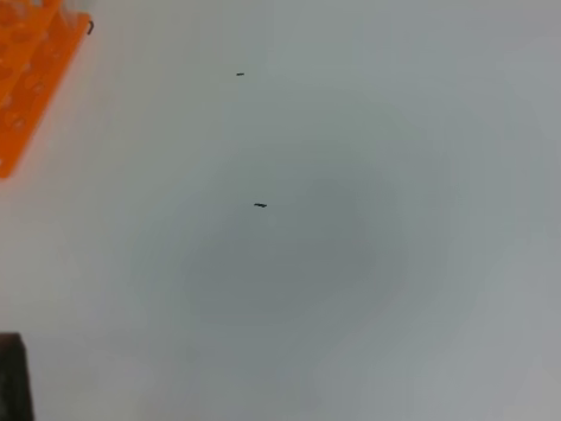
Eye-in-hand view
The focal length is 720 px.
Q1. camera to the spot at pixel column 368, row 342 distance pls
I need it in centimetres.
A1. 40.5 cm

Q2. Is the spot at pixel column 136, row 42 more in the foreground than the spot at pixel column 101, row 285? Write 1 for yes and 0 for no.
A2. 0

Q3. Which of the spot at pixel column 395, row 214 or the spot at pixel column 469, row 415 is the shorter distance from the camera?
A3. The spot at pixel column 469, row 415

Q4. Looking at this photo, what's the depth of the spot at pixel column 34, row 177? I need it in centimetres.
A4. 46.7 cm

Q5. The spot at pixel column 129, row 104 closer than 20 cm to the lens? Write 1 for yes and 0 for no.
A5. 0

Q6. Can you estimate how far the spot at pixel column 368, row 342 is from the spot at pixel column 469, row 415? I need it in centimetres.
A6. 6.4 cm

